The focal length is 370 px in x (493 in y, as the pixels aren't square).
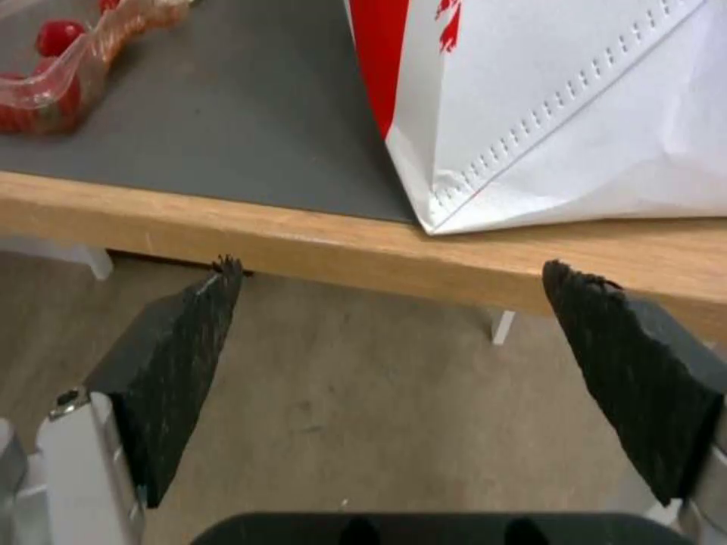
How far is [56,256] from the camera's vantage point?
1209 millimetres

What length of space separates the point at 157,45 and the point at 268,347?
2.660 feet

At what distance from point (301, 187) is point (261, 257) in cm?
4.0

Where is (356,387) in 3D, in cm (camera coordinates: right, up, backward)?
(-2.0, -24.1, -100.7)

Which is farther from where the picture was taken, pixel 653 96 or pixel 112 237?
pixel 112 237

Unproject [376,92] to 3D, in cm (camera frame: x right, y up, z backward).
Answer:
(0.8, 7.6, -20.9)

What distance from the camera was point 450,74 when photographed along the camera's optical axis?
0.17 m

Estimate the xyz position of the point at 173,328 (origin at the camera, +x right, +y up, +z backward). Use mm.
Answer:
(-45, -10, -87)

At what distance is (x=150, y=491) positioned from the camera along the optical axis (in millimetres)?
77

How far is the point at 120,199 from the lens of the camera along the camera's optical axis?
21.5 cm

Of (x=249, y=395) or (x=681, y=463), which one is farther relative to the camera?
(x=249, y=395)

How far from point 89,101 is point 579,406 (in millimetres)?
1150

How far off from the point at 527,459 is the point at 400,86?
0.92 m

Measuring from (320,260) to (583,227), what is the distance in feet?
0.52

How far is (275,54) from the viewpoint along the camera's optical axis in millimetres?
328

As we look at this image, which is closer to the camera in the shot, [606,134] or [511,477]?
[606,134]

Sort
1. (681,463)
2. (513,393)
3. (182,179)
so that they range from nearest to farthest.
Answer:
(681,463) < (182,179) < (513,393)

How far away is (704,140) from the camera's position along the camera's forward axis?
19.1 centimetres

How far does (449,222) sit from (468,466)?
0.81 meters

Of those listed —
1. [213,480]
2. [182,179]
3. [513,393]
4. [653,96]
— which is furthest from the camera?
[513,393]

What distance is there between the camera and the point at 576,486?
0.88 m

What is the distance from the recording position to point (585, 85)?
0.17 metres

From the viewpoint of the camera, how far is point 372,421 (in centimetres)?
95.1
